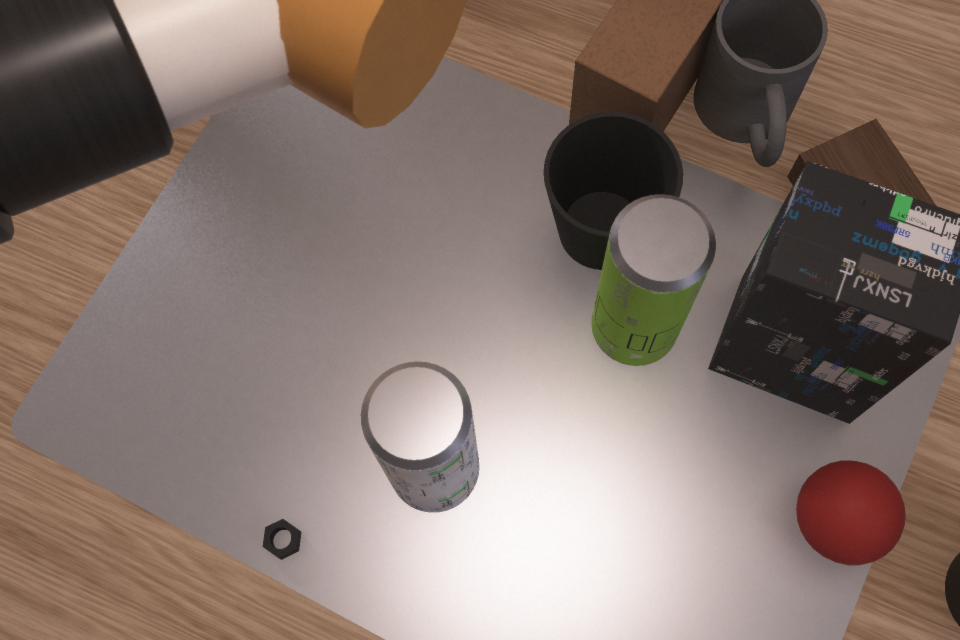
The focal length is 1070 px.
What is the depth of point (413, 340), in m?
0.66
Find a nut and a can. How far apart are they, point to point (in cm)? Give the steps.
Nut: pixel (274, 531), depth ~ 61.4 cm
Can: pixel (422, 435), depth ~ 50.0 cm
Difference across the image ~ 11.3 cm
Depth difference = 61.4 - 50.0 = 11.4 cm
Total distance = sqrt(difference across the image**2 + depth difference**2) = sqrt(11.3**2 + 11.4**2) = 16.1 cm
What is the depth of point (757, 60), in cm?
71.1
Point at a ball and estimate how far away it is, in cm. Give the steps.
Location: (850, 512)
Edges: (796, 513), (904, 513)
Span in pixels = 904 - 796 = 108 px
Physical span ~ 5.5 cm
Depth = focal length * physical span / span in pixels = 1070 * 5.5 / 108 = 54.5 cm
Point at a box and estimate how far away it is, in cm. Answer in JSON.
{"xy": [843, 295], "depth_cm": 49.4}
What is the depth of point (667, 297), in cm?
53.2
